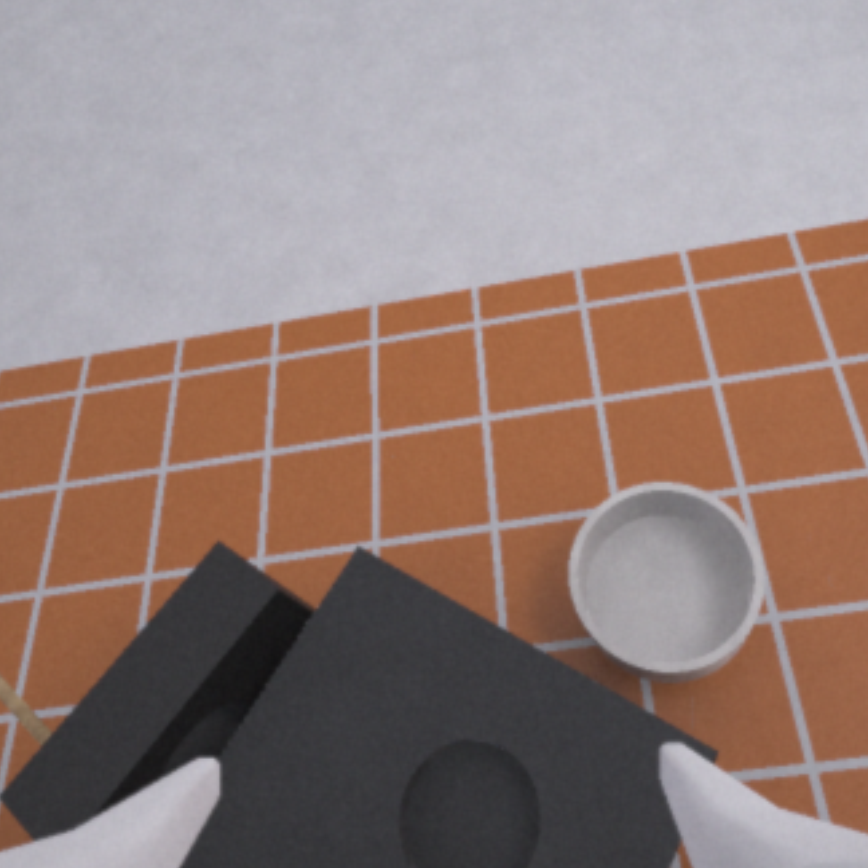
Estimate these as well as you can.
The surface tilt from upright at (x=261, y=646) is 0 deg.
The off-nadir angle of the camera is 30 deg.
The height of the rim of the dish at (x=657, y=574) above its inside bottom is 0.022 m.
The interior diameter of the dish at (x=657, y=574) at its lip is 0.058 m.
